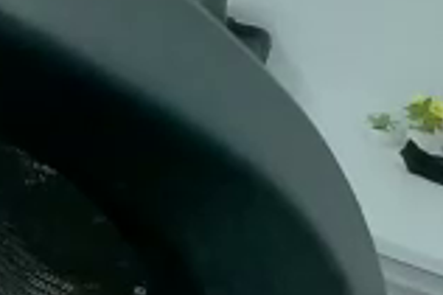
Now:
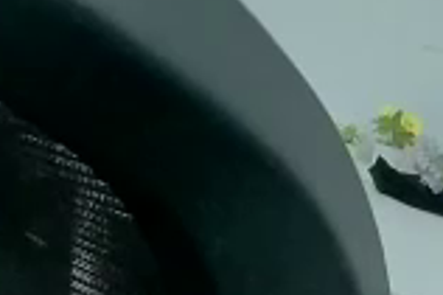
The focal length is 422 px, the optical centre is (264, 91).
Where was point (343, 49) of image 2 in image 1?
[373, 42]
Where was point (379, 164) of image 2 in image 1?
[410, 147]
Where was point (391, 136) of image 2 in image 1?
[421, 121]
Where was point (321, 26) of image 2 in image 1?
[352, 22]
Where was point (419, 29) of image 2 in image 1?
out of view
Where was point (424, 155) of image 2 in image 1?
out of view
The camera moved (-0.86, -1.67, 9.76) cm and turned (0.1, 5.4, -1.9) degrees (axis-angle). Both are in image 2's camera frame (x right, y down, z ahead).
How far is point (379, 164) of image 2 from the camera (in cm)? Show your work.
Match in image 1: (410, 147)
Lens distortion: too large to triangulate
Depth ~ 92.2 cm
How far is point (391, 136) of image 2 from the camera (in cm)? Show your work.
Match in image 1: (421, 121)
Lens distortion: too large to triangulate
Depth ~ 104.4 cm
